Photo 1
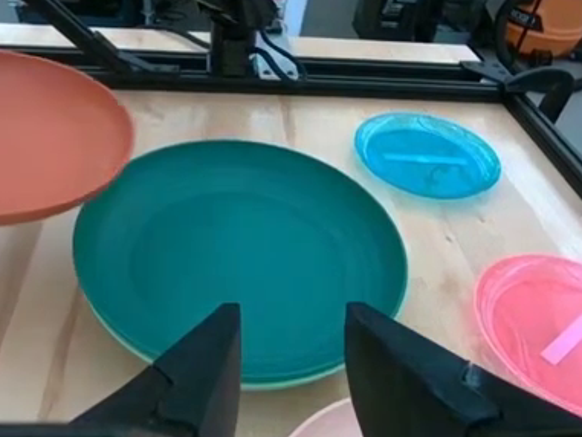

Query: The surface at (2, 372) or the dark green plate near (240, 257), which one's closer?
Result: the surface at (2, 372)
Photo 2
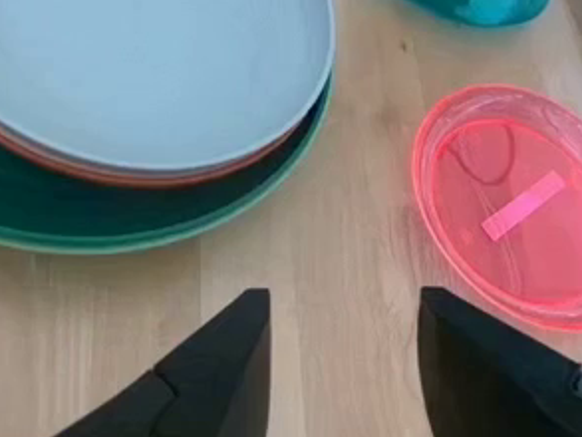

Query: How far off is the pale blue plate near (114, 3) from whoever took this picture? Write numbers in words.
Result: twelve inches
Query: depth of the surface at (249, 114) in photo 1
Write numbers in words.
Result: twenty-three inches
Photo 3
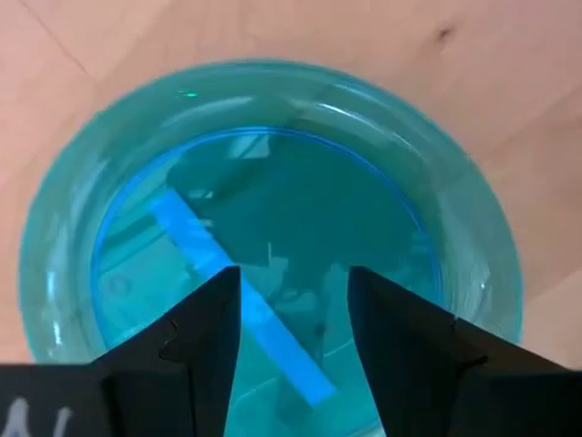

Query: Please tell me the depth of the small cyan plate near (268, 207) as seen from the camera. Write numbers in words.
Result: five inches
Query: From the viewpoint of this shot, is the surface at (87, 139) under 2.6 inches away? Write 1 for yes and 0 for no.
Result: 0
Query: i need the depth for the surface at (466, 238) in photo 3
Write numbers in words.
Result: five inches
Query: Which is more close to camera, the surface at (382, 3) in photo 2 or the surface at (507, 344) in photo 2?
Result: the surface at (507, 344) in photo 2
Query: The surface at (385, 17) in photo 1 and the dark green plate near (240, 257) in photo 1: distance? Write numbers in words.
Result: one hundred five inches
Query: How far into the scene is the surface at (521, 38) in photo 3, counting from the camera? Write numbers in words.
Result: five inches
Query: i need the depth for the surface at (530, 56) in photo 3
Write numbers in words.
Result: five inches
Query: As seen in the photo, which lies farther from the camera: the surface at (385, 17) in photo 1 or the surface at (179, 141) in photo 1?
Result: the surface at (385, 17) in photo 1
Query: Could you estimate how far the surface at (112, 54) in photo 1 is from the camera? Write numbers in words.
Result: twenty-two inches
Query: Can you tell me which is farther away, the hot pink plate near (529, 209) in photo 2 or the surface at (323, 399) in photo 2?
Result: the hot pink plate near (529, 209) in photo 2
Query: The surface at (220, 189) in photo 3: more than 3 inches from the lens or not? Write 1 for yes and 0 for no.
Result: 1
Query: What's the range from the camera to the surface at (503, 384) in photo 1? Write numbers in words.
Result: three inches
